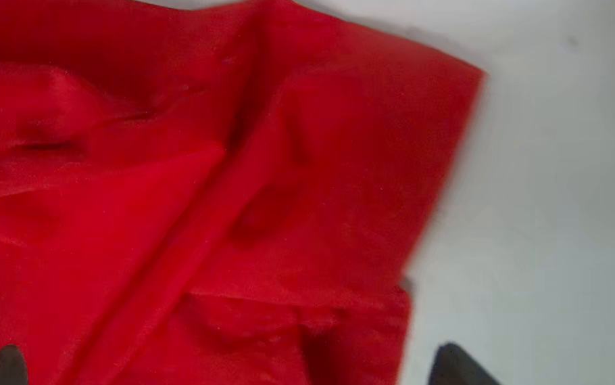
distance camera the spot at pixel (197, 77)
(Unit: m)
0.270
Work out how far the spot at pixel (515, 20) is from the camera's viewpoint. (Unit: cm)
28.6
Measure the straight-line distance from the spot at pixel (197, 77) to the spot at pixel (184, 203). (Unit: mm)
74
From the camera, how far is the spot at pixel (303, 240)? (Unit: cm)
26.8
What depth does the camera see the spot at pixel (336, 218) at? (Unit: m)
0.267
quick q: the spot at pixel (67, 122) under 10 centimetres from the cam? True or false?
False.
